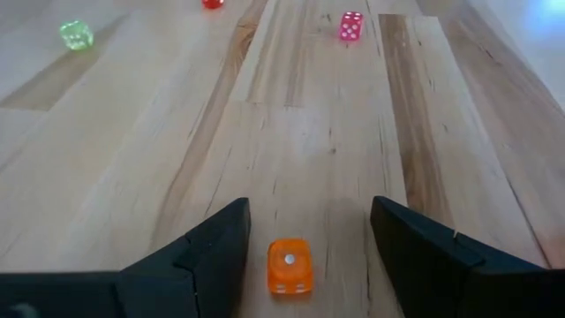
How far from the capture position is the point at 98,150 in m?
0.134

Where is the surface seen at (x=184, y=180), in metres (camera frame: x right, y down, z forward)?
(-0.045, 0.010, 0.124)

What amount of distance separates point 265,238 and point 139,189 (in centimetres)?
5.9

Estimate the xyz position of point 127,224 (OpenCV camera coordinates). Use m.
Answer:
(-0.063, 0.026, 0.110)

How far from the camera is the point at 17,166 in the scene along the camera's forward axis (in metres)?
0.129

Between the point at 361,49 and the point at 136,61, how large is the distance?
0.483 ft

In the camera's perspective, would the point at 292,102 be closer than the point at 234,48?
Yes

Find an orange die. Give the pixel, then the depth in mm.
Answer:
(289,264), 90 mm

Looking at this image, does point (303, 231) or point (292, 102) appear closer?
point (303, 231)

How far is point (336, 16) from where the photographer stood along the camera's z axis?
220mm

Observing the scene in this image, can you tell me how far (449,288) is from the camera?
0.063 metres

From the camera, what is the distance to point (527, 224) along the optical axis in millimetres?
110

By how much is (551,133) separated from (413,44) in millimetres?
96

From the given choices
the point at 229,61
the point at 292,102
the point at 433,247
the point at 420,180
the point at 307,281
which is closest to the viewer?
the point at 433,247

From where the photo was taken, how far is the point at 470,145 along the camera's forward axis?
136mm

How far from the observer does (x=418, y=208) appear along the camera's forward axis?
11.4 cm

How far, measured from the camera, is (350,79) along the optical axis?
6.65 inches

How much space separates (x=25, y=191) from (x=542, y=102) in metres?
0.260
